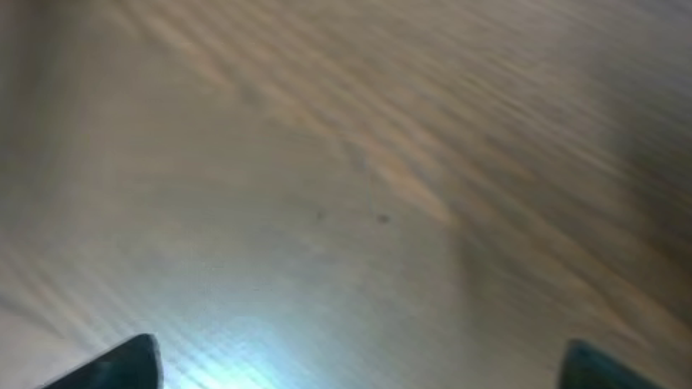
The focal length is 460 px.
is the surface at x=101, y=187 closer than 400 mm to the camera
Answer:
yes
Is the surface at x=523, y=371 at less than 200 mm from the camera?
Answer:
no
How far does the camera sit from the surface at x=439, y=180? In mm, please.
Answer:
around 278 mm
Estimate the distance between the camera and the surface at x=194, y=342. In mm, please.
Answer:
around 270 mm
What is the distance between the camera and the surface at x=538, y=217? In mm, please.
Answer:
around 266 mm
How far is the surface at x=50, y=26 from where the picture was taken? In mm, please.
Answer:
around 340 mm
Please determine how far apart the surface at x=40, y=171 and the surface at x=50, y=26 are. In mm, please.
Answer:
around 111 mm
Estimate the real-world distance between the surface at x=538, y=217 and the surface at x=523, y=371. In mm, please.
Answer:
around 87 mm
